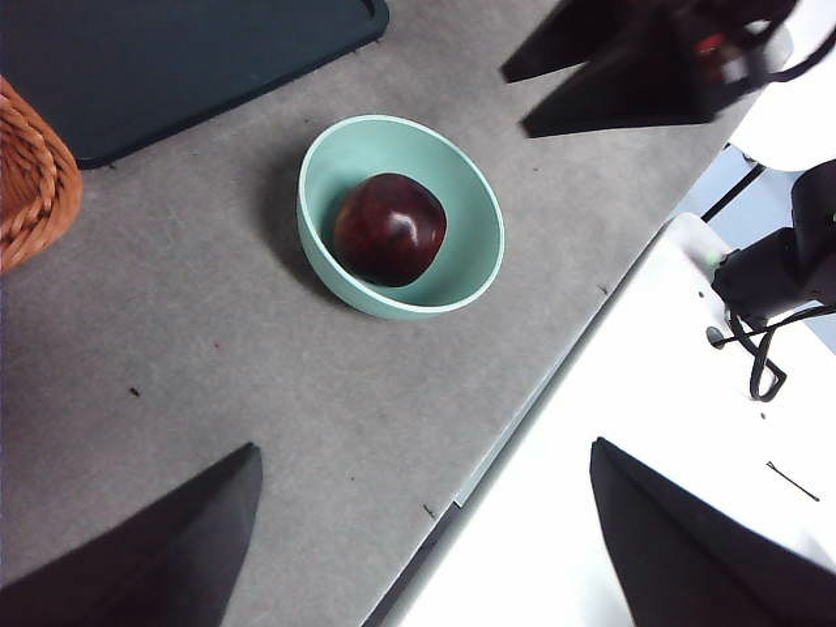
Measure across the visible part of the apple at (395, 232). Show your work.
Physical span ≈ 5.8 cm
Opposite edges: (341, 205), (436, 253)
Span in the image = √((436 − 341)² + (253 − 205)²) = 106 px
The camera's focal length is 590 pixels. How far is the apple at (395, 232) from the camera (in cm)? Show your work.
Distance = focal length × physical span / span in the image = 590 × 5.8 / 106 = 32.3 cm
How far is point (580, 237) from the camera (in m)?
0.456
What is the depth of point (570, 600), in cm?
34.0
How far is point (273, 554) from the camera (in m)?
0.279
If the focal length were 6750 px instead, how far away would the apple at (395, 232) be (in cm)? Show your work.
Distance = focal length × physical span / span in the image = 6750 × 5.8 / 106 = 369.3 cm
